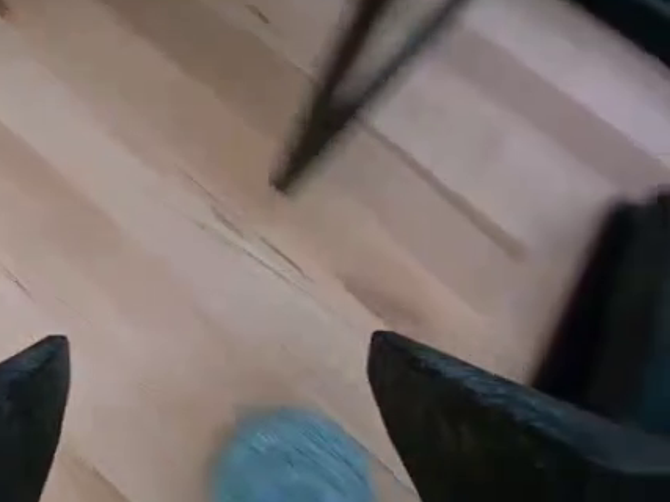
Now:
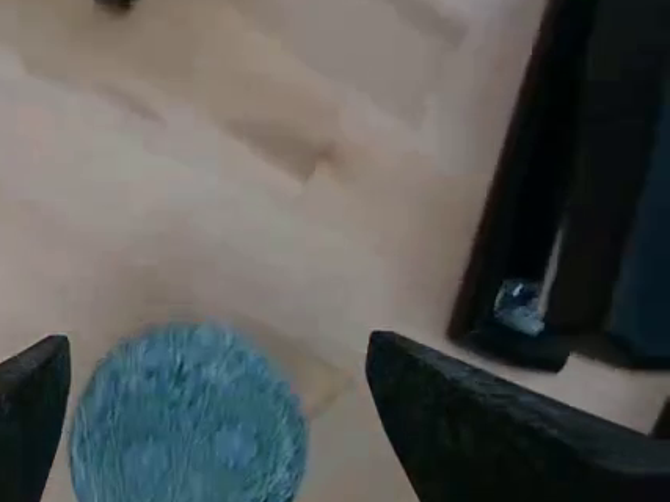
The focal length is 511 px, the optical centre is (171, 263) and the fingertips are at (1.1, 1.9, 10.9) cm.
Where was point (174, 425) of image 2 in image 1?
[274, 492]
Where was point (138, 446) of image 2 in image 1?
out of view
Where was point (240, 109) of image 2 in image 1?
[352, 267]
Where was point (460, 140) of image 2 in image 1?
[510, 327]
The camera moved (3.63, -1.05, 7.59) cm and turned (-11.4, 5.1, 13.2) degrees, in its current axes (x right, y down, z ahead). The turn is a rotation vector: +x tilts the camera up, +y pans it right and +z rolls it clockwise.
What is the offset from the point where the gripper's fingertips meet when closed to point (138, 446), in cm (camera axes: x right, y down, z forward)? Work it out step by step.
In image 1: out of view, so can't triangulate
Depth by eye: about 13.2 cm
Right of the camera = (x - centre x) * depth / focal length = (138 - 171) * 13.2 / 511 = -0.9 cm
Down from the camera = (y - centre y) * depth / focal length = (446 - 263) * 13.2 / 511 = 4.7 cm
From the fingertips = (right, down, depth) - fingertips = (-0.9, 4.7, 13.2) - (1.1, 1.9, 10.9) = (-2.0, 2.8, 2.3) cm
Between the fingers? no
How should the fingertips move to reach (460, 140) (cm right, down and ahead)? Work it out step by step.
In image 1: (510, 327)
Lens distortion: small, but the point shifts too little to triangulate reliably
Depth by eye: about 17.7 cm
Right of the camera = (x - centre x) * depth / focal length = (460 - 171) * 17.7 / 511 = 10.0 cm
Down from the camera = (y - centre y) * depth / focal length = (140 - 263) * 17.7 / 511 = -4.3 cm
From the fingertips = (right, down, depth) - fingertips = (10.0, -4.3, 17.7) - (1.1, 1.9, 10.9) = (8.9, -6.2, 6.8) cm
Between the fingers? no
